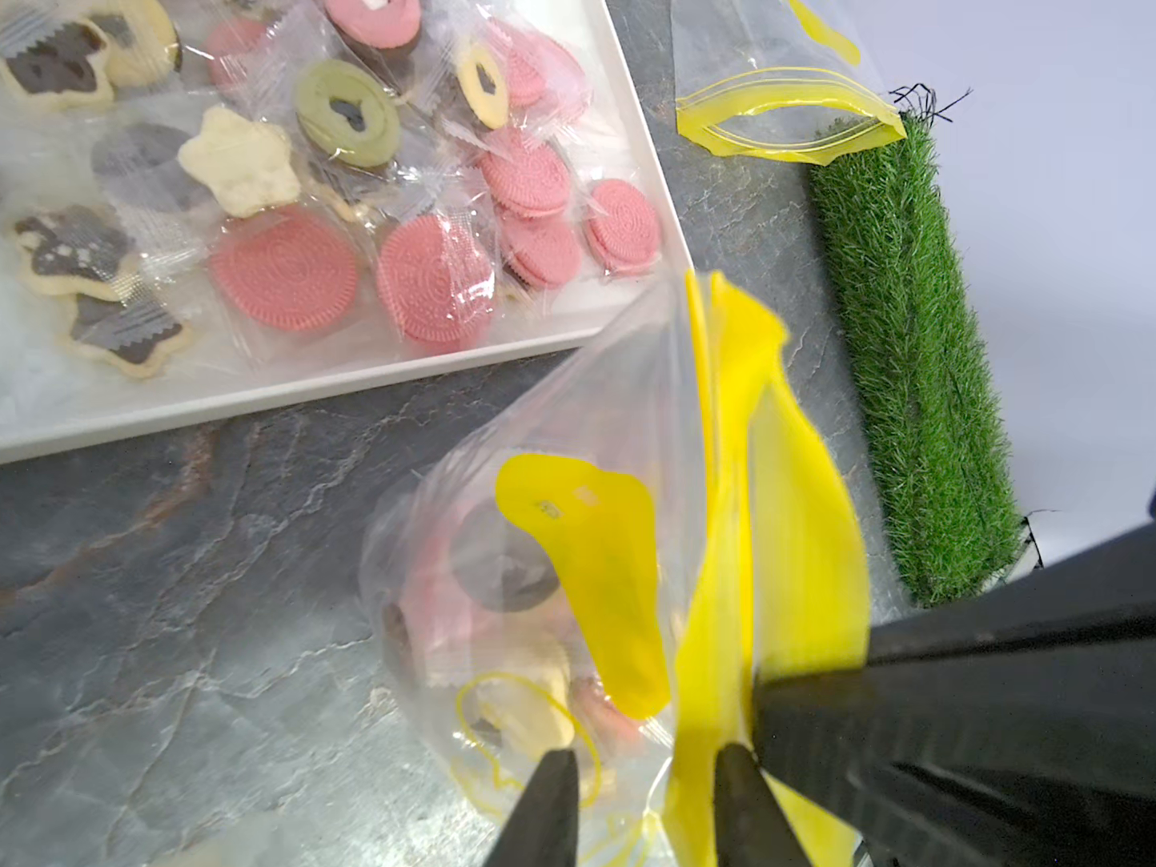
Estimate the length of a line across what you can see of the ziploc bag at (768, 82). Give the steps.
Real span ≈ 14.6 cm
Edge pixels: (676, 82), (880, 82)
Span in the image = 880 − 676 = 204 px
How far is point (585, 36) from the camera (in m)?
0.300
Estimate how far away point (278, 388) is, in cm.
17.8
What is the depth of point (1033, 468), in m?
0.580
